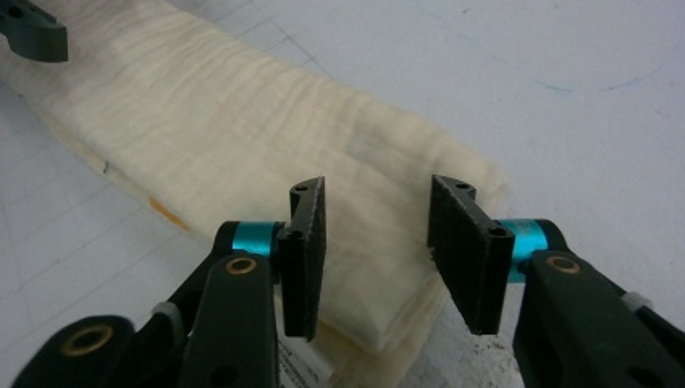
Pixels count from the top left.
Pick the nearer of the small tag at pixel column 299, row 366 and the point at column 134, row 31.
the small tag at pixel column 299, row 366
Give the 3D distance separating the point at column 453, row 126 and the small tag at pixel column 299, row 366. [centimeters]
9.9 cm
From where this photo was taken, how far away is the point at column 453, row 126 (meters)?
0.135 m
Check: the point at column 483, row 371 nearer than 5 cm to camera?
no
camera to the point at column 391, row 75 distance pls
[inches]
5.9 in
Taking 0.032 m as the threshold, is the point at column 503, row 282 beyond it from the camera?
yes
